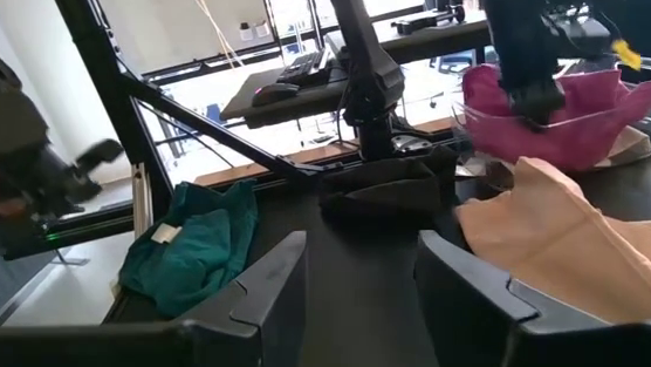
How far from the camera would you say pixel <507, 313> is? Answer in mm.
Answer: 61 mm
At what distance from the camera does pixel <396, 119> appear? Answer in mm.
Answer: 682 mm
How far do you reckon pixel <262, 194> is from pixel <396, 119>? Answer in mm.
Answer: 273 mm
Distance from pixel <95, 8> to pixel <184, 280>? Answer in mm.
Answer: 377 mm
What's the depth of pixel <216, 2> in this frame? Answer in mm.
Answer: 3097 mm
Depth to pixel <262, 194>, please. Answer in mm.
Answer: 620 mm
